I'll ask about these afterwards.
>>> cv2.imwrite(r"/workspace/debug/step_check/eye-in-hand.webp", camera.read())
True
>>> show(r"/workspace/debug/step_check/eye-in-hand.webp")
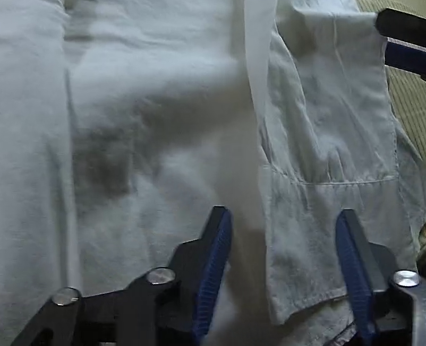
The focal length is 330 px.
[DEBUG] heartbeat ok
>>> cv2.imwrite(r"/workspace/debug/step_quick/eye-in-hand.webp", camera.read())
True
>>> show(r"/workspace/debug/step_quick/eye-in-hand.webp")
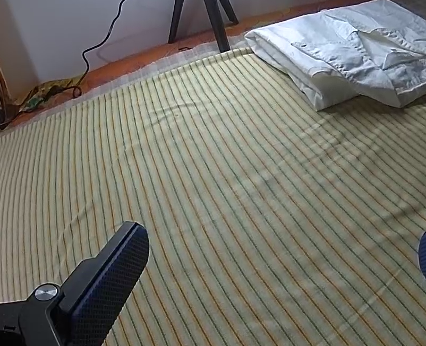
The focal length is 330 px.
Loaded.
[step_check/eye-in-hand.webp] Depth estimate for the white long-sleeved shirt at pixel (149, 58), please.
approximately 14.3 centimetres

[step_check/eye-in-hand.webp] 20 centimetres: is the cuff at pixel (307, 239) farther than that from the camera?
no

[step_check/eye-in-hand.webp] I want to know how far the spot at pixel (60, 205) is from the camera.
approximately 10.5 centimetres

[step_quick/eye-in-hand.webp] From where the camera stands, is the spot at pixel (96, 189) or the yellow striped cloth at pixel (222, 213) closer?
the yellow striped cloth at pixel (222, 213)

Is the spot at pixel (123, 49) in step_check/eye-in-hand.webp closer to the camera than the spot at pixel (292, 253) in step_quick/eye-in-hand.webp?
yes

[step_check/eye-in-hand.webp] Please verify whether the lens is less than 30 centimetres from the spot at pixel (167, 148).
yes

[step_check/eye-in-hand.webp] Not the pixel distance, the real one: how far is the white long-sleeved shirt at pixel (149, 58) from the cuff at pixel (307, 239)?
approximately 11.4 centimetres

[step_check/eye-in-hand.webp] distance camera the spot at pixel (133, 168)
approximately 12.7 centimetres

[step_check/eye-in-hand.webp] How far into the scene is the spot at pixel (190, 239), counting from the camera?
approximately 13.3 centimetres

